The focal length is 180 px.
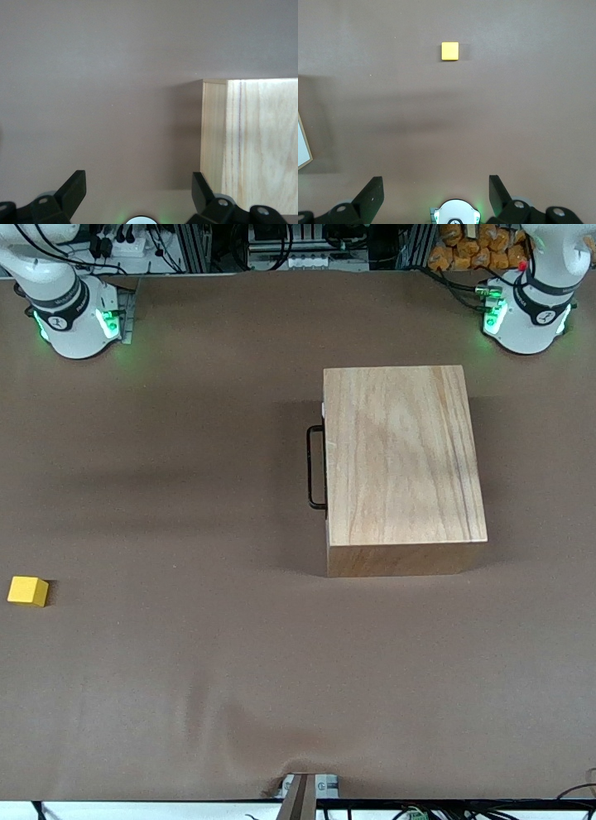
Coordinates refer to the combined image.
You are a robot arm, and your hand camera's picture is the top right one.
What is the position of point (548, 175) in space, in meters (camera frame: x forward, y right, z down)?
(0.668, 0.374, 0.235)

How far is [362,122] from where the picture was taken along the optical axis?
2.207 ft

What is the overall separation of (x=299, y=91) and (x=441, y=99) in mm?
532

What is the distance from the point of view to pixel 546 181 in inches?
26.55

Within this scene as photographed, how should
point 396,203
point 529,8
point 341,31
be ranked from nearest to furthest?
point 529,8
point 341,31
point 396,203

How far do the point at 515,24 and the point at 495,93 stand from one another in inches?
8.54

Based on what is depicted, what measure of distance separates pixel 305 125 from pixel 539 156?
2.935 feet

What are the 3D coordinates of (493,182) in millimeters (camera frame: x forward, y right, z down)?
(140, 35, 55)

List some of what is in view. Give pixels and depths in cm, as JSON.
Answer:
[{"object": "block", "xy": [450, 51], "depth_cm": 54.0}]

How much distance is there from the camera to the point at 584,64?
0.56 meters

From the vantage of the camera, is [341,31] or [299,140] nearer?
[341,31]

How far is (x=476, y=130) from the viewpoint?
64.5 centimetres

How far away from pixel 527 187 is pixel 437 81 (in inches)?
20.60

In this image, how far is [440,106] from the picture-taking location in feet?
2.07

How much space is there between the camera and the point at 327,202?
30.93 inches

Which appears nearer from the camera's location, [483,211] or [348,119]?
[348,119]

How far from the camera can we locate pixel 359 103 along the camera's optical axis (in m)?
0.65

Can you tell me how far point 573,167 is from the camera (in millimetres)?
652
